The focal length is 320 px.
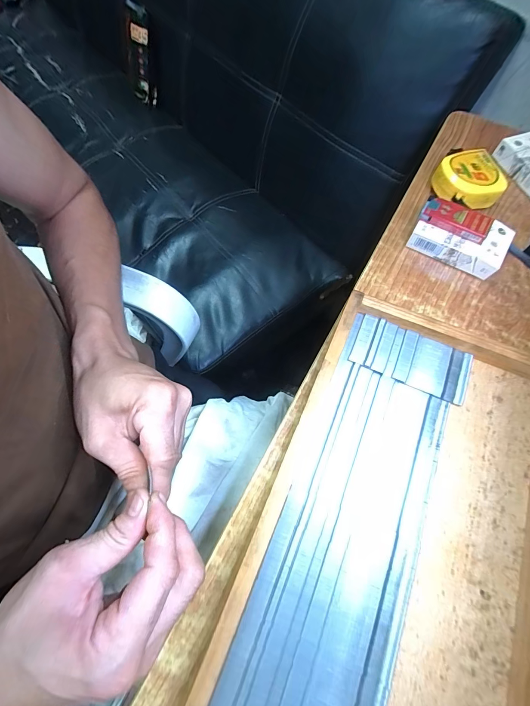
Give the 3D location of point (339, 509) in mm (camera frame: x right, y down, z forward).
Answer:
(57, 120, 247)

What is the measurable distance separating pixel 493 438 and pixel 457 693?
17.4 cm

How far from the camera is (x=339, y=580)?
0.750 feet

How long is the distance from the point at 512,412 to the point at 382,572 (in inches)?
6.85

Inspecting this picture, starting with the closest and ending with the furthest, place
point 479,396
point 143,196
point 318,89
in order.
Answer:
1. point 479,396
2. point 318,89
3. point 143,196

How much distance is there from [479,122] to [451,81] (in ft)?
0.475

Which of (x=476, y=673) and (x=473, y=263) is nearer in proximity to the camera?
(x=476, y=673)

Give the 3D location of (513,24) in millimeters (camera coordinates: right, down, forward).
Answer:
(362, -480, 469)

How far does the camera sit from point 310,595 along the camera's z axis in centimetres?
22.4

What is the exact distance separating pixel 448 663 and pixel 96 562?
23.5 cm

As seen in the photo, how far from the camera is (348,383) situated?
28.6 centimetres

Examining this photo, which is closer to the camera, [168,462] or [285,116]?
[168,462]

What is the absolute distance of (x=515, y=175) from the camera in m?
0.387

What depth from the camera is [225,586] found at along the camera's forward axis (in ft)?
0.759

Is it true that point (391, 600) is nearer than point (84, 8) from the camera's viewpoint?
Yes

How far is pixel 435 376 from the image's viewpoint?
11.35 inches

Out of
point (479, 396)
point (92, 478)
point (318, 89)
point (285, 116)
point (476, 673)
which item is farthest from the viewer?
point (285, 116)

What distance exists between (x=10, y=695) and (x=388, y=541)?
0.232m

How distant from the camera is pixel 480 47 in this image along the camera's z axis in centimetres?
47.9

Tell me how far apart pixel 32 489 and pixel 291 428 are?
0.222 m

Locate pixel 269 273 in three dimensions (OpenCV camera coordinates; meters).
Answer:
(0.011, -0.189, 0.762)

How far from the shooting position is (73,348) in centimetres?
26.7

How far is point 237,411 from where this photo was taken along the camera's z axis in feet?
1.451
